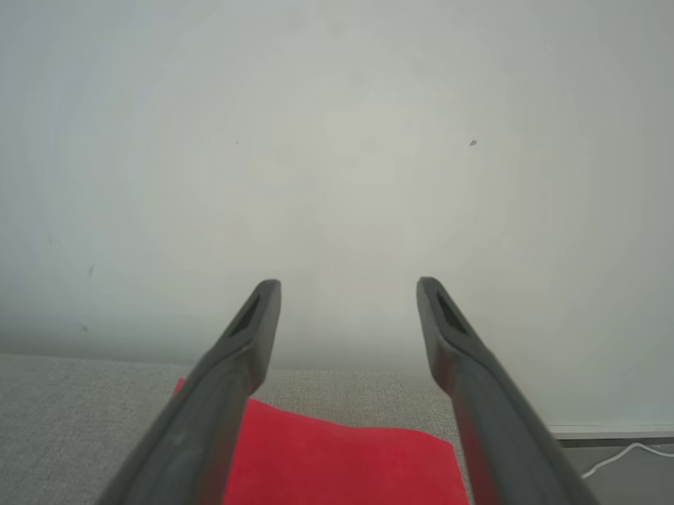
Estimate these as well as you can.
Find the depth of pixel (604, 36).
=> I'd say 29.8 centimetres.
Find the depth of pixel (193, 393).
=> I'd say 7.0 centimetres.
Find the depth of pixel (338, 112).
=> I'd say 31.4 centimetres.
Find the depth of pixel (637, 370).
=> I'd say 50.1 centimetres.
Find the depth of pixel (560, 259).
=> I'd say 40.7 centimetres.
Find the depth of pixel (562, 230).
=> I'd say 39.3 centimetres.
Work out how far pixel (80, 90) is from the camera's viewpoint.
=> Its depth is about 32.2 centimetres.
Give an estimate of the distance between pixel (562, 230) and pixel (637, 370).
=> Roughly 31.5 centimetres in a straight line.
